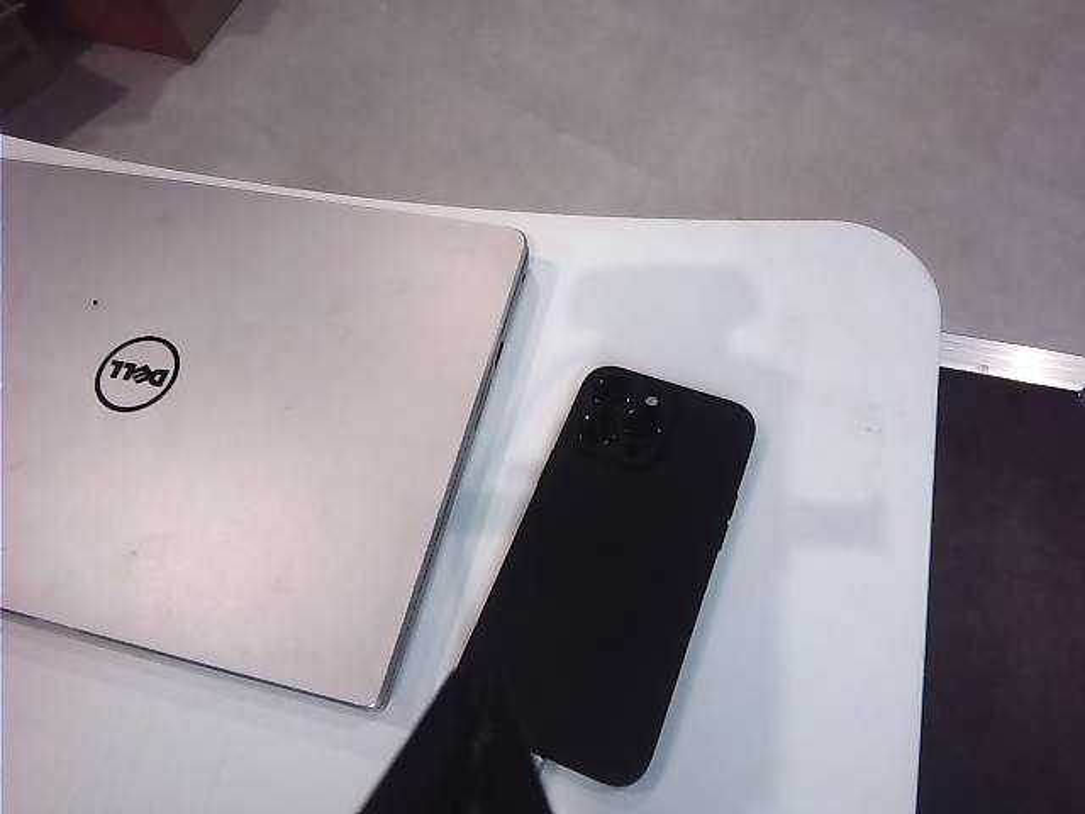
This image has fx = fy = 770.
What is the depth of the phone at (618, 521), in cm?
31.7
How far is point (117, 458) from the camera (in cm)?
34.5
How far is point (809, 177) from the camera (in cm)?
127.5
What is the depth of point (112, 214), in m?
0.410
